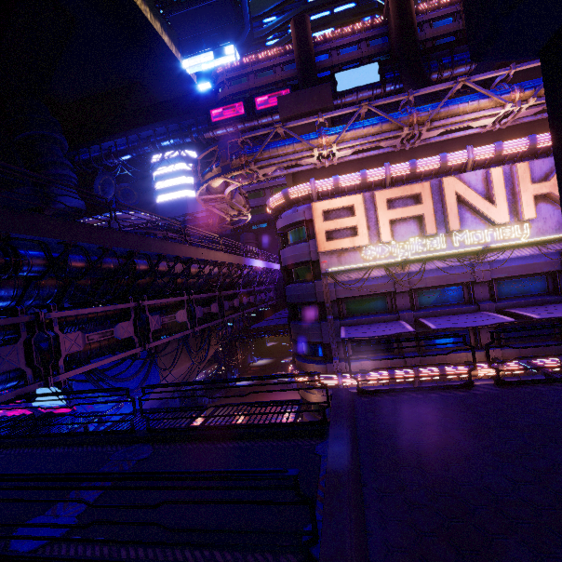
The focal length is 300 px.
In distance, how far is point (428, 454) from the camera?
15.1ft

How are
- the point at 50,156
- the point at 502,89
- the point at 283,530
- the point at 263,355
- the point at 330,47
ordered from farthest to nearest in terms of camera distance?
the point at 263,355 > the point at 330,47 > the point at 50,156 > the point at 502,89 > the point at 283,530

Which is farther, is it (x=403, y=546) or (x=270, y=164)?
(x=270, y=164)

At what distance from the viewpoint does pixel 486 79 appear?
22329 millimetres

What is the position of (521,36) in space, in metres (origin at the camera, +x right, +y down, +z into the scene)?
(1.78, -1.81, 2.24)

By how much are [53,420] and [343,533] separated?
1182 cm

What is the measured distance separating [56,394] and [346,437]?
8287mm

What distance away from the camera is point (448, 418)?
560 centimetres

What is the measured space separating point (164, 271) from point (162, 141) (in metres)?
46.6

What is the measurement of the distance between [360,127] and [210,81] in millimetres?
53976

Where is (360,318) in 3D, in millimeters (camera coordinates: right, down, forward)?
(5663, 2699, 21179)

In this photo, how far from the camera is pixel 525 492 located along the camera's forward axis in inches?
142

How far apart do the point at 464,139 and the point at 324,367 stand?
2015 cm

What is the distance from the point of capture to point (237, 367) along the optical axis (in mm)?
59346

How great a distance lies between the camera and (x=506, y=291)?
65.4 feet

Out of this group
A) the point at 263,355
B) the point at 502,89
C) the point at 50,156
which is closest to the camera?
the point at 502,89

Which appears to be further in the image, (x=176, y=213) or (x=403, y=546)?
(x=176, y=213)

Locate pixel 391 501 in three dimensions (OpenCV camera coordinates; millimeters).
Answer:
(1409, 2817, 3764)

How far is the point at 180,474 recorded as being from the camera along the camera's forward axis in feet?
12.2

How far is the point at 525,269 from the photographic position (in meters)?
19.1

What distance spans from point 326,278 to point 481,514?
1792 centimetres

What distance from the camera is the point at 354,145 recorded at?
1864 cm

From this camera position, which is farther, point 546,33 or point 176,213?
point 176,213
